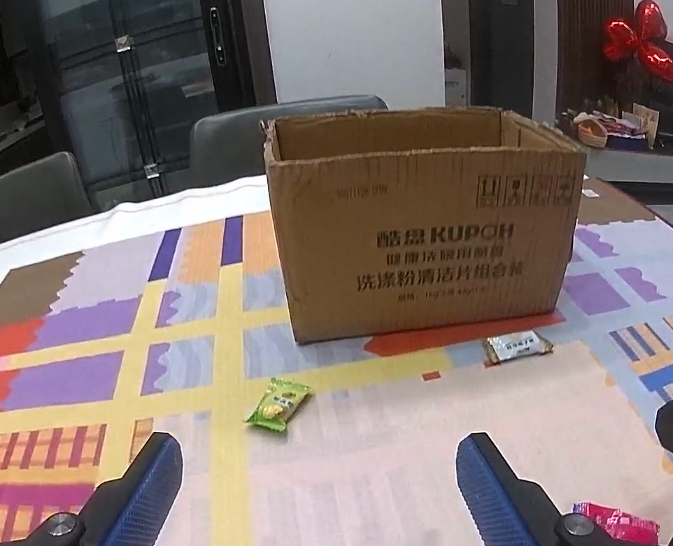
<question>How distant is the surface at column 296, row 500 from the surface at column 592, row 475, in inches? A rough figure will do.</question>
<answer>8</answer>
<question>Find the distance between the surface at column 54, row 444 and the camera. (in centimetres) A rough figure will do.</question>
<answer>26</answer>
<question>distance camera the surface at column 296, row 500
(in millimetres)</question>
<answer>228</answer>
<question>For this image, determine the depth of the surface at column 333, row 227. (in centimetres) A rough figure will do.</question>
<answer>29</answer>
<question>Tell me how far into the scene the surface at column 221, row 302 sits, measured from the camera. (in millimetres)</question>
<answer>410</answer>
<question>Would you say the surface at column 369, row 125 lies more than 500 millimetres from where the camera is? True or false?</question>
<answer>false</answer>
